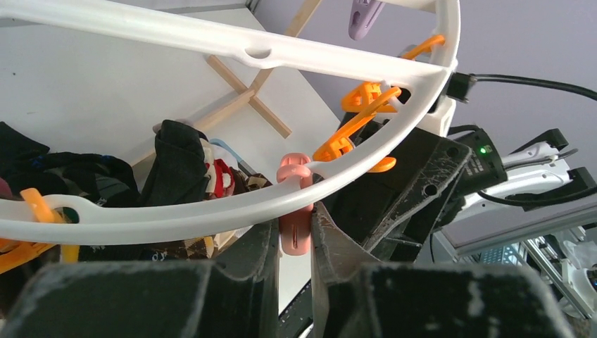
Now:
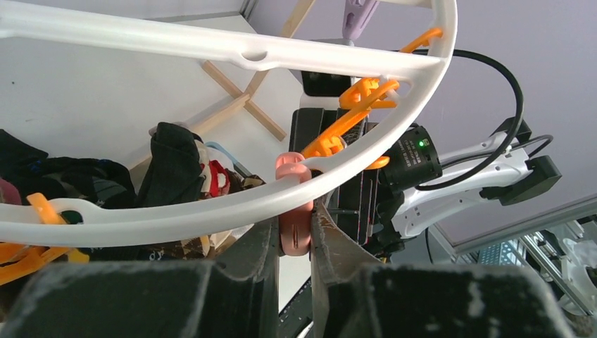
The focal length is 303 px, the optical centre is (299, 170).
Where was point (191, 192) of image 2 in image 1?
[196, 192]
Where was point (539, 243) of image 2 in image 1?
[540, 245]
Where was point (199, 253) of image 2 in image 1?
[203, 255]
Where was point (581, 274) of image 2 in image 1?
[581, 278]
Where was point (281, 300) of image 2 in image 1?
[281, 300]
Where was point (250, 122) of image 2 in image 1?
[255, 119]
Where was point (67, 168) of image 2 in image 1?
[69, 164]
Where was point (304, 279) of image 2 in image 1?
[306, 279]
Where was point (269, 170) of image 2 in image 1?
[274, 169]
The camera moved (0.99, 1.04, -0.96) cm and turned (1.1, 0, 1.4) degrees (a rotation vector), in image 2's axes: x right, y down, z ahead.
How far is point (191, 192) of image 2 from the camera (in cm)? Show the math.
Same point in image 1: (196, 192)
Lens distortion: small
Corrected for the turn = (196, 192) rotated by (-1.1, 0, -1.4) degrees = (196, 200)
Parallax in y = 200 - 192 = 8 px, too small to triangulate
Depth by eye ≈ 38.7 cm
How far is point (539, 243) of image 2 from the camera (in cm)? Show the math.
Same point in image 1: (540, 245)
Lens distortion: small
Corrected for the turn = (540, 245) rotated by (-1.1, 0, -1.4) degrees = (543, 245)
Parallax in x = 543 - 539 = 4 px, too small to triangulate
Depth by eye ≈ 123.5 cm
